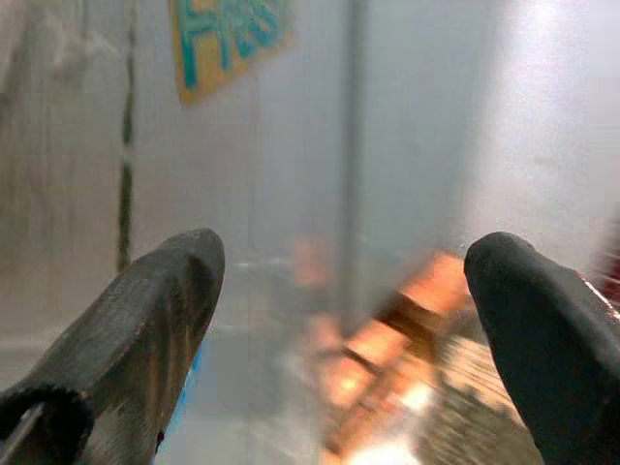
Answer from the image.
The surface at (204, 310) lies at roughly 9 cm from the camera.
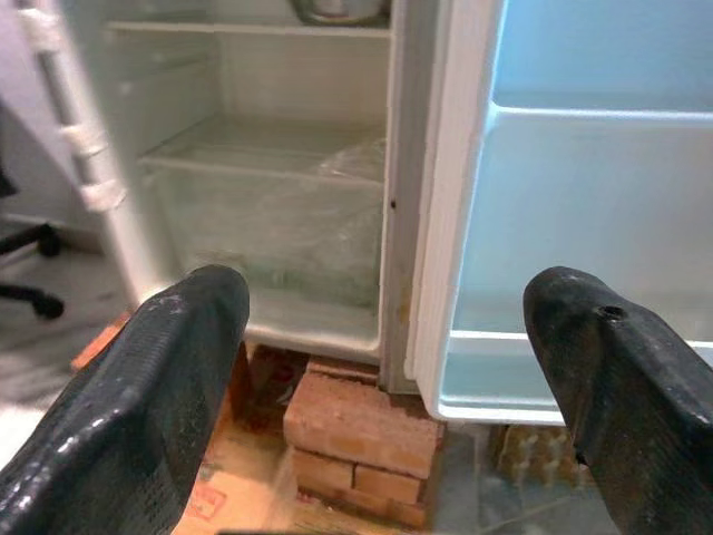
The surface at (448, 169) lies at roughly 39 cm from the camera.
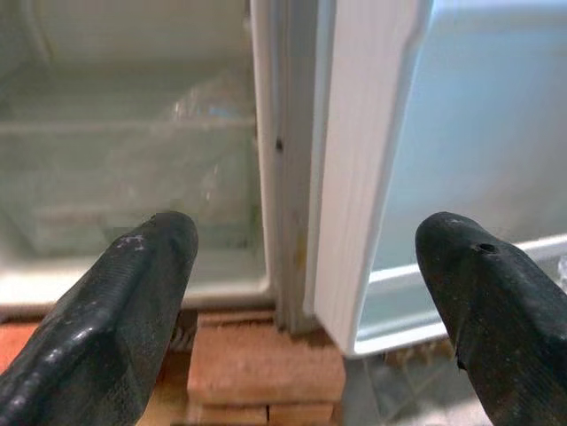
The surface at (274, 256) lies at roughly 42 cm from the camera.
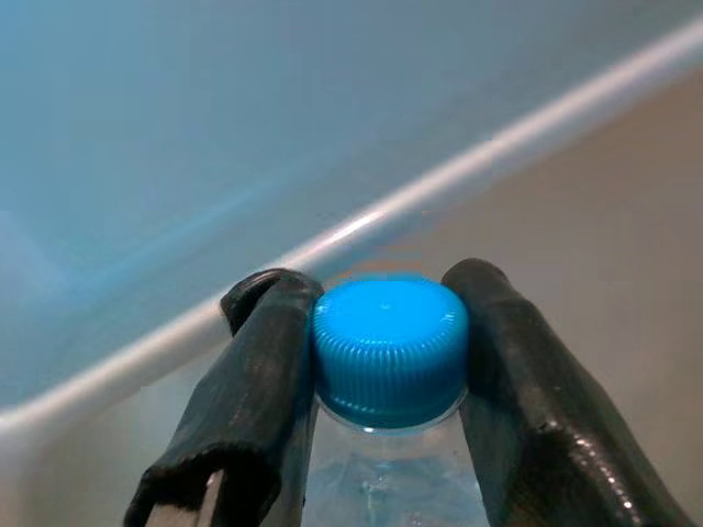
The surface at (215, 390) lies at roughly 6 cm from the camera.
